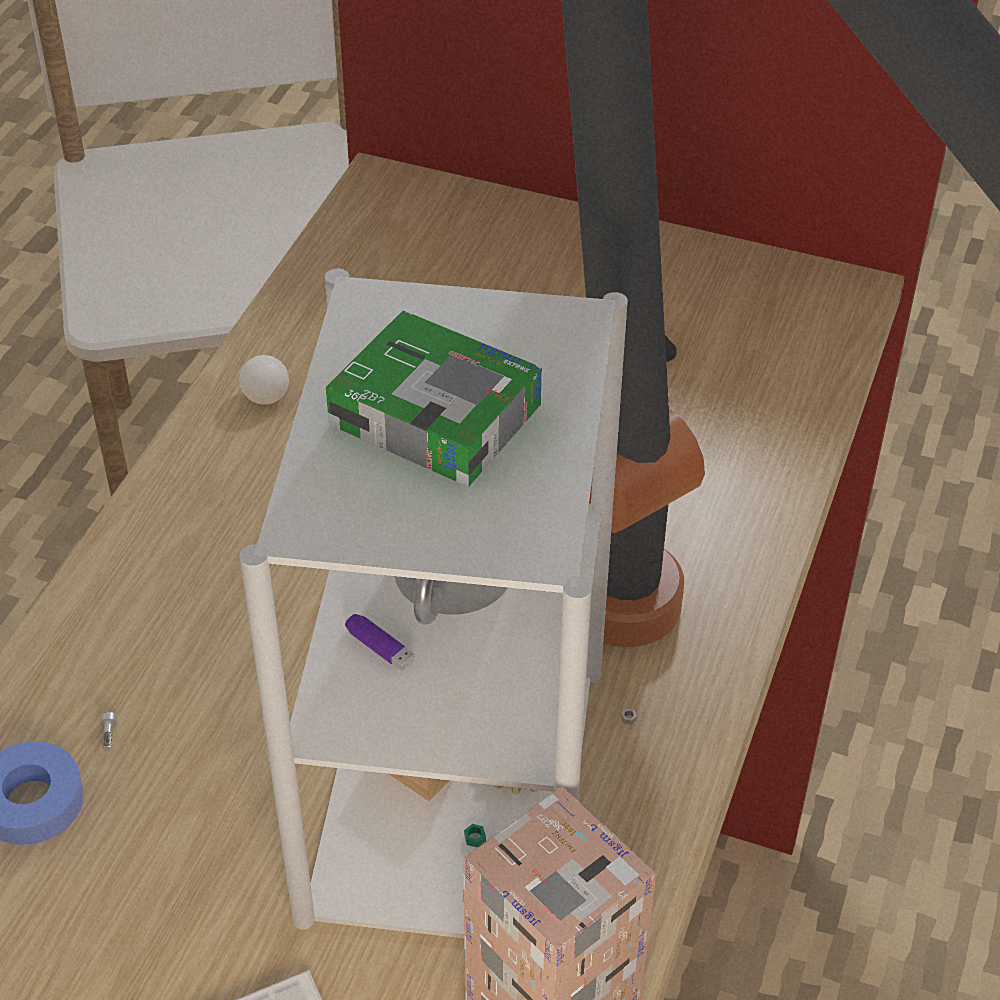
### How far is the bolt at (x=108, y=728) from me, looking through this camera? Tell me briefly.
Somewhere near 1.26 m.

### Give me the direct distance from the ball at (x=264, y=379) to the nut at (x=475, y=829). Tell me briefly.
Close to 0.45 m.

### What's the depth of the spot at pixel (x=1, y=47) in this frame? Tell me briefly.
Somewhere near 3.52 m.

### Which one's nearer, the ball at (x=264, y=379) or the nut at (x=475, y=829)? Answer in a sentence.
The nut is nearer the lens.

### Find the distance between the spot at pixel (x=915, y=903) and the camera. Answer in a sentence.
I'd estimate 2.23 m.

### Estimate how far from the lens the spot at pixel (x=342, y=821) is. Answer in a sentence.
It's 1.21 m away.

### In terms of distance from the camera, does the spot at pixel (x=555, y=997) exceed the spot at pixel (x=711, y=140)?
no

